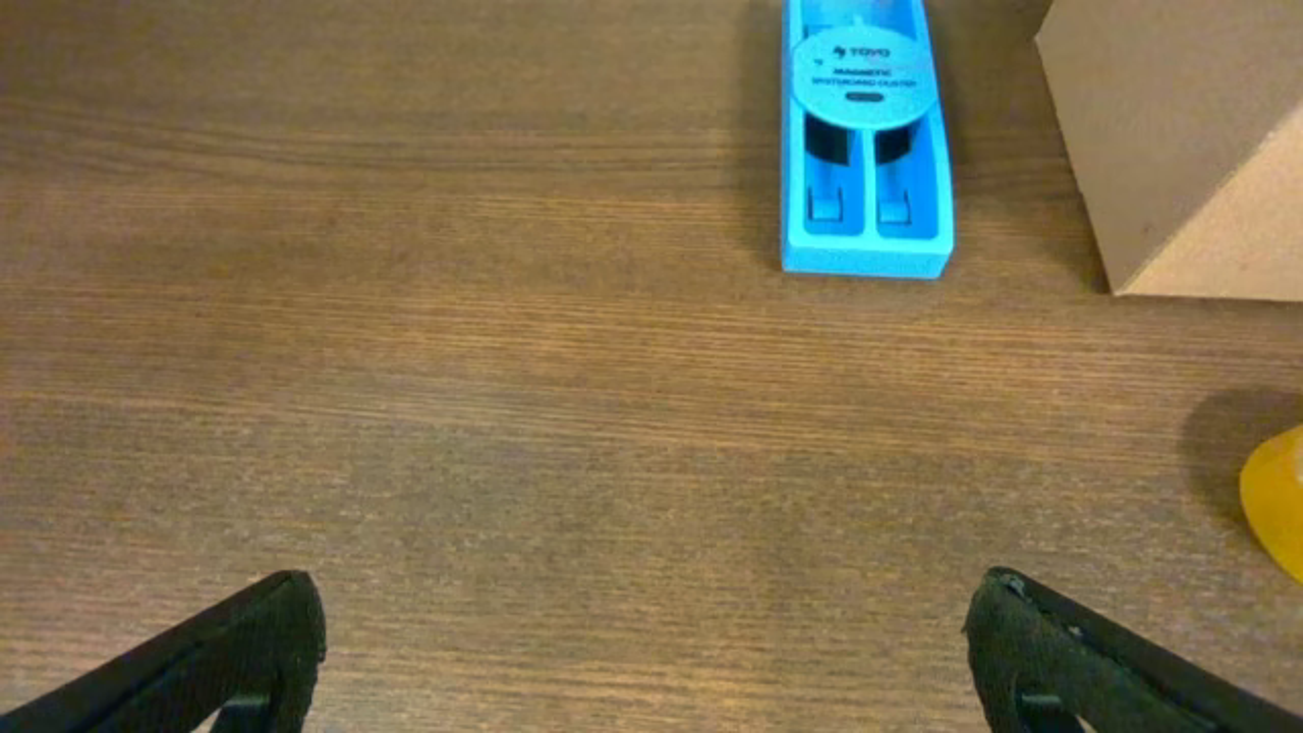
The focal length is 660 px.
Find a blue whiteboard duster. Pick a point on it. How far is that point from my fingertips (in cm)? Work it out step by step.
Where the fingertips would meet: pixel (646, 602), depth ≈ 9.5 cm
Blue whiteboard duster: pixel (866, 159), depth ≈ 22.1 cm
Ahead = object depth - fingertip depth = 22.1 - 9.5 = 12.6 cm
Right of the fingertips ≈ 7.2 cm
Down from the fingertips ≈ -10.4 cm
Straight-line distance = √(ahead² + right² + down²) = √(12.6² + 7.2² + (-10.4)²) = 17.9 cm
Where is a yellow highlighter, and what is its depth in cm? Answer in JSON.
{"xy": [1269, 477], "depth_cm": 17.4}
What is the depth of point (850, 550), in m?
0.184
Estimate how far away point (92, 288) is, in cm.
24.2
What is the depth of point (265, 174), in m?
0.266
